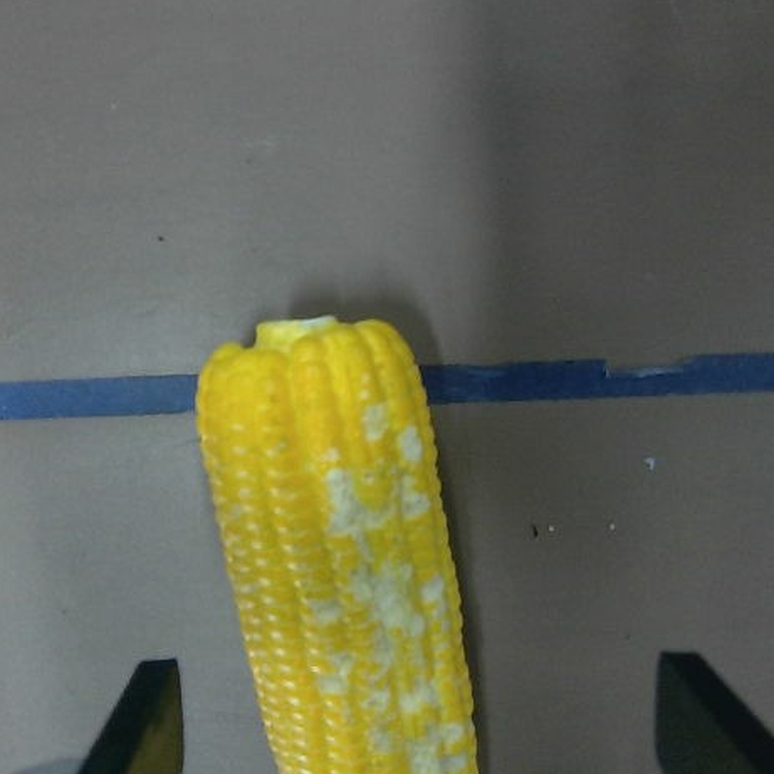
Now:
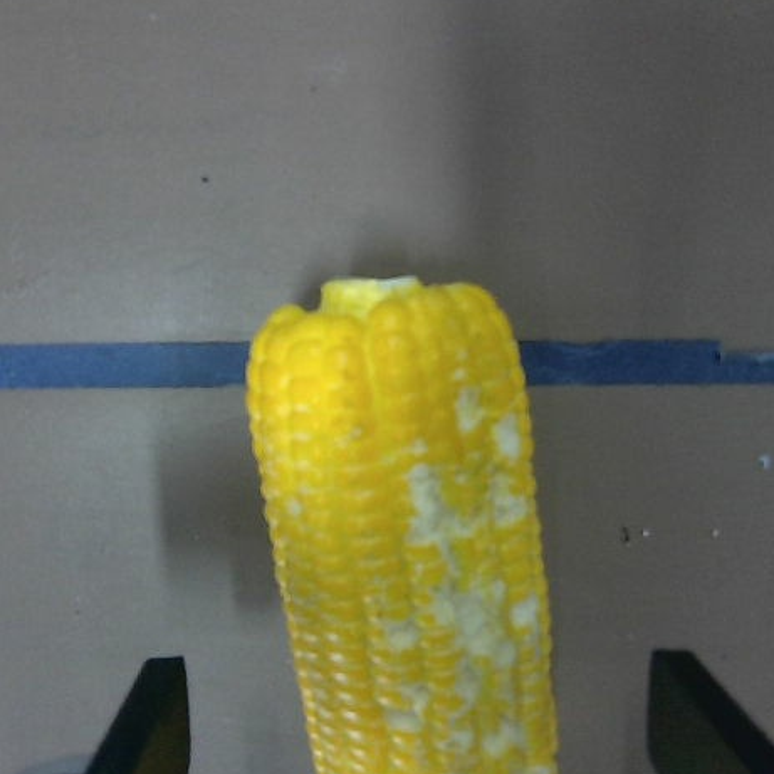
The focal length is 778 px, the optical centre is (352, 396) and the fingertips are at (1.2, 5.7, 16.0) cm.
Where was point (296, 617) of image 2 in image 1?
[243, 604]
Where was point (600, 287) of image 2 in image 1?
[500, 319]
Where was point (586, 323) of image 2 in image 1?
[490, 349]
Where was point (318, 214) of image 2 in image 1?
[257, 265]
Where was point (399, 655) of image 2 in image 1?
[325, 629]
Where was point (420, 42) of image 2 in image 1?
[338, 119]
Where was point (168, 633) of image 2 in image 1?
[143, 628]
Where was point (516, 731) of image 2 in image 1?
[429, 692]
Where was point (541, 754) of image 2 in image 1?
[454, 713]
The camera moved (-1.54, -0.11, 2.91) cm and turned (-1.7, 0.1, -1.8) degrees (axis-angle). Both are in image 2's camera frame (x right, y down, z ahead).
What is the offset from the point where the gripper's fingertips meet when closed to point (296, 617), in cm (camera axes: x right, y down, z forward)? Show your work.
Same point in image 1: (243, 604)
Lens distortion: small
With the camera's turn undone = (243, 604) rotated by (1.7, -0.1, 1.8) degrees = (236, 576)
Disparity in x = 236 - 296 = -60 px
Pixels from centre = 236 - 352 = -116 px
Depth = (focal length * move right - pixels from centre * move ahead) / disparity = (778 * (-1.54) - (-116) * 2.91) / (-60) = (-1198.12 - (-337.56)) / (-60) = -860.56 / (-60) = 14.3 cm
Right of the camera = (x - centre x) * depth / focal length = (296 - 352) * 14.3 / 778 = -1.0 cm
Down from the camera = (y - centre y) * depth / focal length = (617 - 396) * 14.3 / 778 = 4.1 cm
Offset = (right, down, depth) - fingertips = (-1.0, 4.1, 14.3) - (1.2, 5.7, 16.0) = (-2.2, -1.6, -1.7) cm
Between the fingers? no
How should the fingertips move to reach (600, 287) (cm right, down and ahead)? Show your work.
Same point in image 1: (500, 319)
Lens distortion: small
With the camera's turn undone = (500, 319) rotated by (1.7, -0.1, 1.8) degrees = (502, 300)
Disparity in x = 502 - 600 = -98 px
Pixels from centre = 502 - 352 = 150 px
Depth = (focal length * move right - pixels from centre * move ahead) / disparity = (778 * (-1.54) - 150 * 2.91) / (-98) = (-1198.12 - 436.5) / (-98) = -1634.62 / (-98) = 16.7 cm
Right of the camera = (x - centre x) * depth / focal length = (600 - 352) * 16.7 / 778 = 5.3 cm
Down from the camera = (y - centre y) * depth / focal length = (287 - 396) * 16.7 / 778 = -2.3 cm
Offset = (right, down, depth) - fingertips = (5.3, -2.3, 16.7) - (1.2, 5.7, 16.0) = (4.1, -8.0, 0.7) cm
Between the fingers? no
